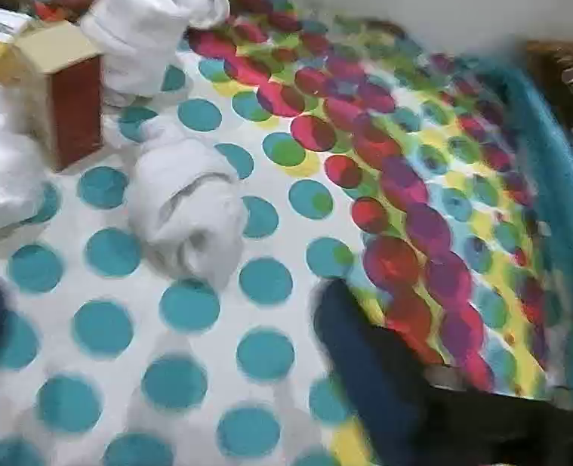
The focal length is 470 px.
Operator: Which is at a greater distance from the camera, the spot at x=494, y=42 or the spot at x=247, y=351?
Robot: The spot at x=494, y=42 is the farther one.
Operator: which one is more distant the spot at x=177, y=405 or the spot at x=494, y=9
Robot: That's the spot at x=494, y=9.
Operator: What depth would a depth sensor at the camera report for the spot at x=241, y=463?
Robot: 16.3 centimetres, roughly.
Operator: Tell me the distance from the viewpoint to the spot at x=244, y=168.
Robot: Somewhere near 23.3 centimetres.
